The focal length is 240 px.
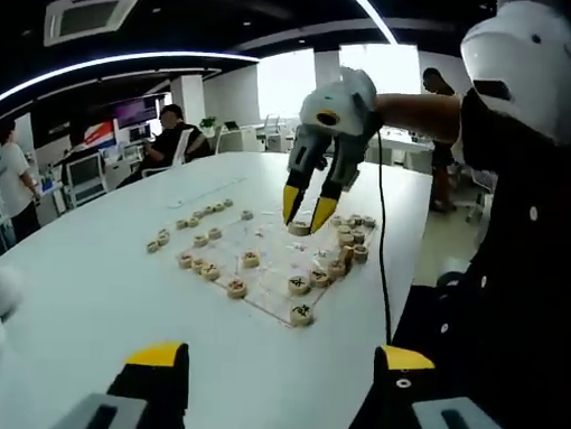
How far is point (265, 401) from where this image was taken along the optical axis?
154mm

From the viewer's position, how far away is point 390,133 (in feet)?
8.386

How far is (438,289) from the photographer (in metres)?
0.403

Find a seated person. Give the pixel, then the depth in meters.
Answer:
(174, 136), 1.899 meters

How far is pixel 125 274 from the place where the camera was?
32.5 centimetres

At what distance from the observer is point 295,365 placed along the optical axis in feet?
0.620

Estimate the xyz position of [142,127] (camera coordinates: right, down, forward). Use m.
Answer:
(-1.924, -1.258, 2.654)

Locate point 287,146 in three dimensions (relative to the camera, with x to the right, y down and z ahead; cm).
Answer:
(4.1, -135.6, 454.7)

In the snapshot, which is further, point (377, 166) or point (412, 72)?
point (412, 72)

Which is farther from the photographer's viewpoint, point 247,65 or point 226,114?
point 226,114

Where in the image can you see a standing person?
(13, 175)

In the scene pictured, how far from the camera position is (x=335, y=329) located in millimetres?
227

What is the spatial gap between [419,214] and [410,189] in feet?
0.636

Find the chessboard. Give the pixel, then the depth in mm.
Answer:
(269, 276), 320 mm

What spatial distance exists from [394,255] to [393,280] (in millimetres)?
66

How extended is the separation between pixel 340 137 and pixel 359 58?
4.792 metres

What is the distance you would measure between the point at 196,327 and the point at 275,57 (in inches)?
223.46

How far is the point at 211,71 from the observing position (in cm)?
505.9

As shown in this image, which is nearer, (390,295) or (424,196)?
(390,295)

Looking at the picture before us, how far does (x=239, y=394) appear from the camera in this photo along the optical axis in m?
0.160
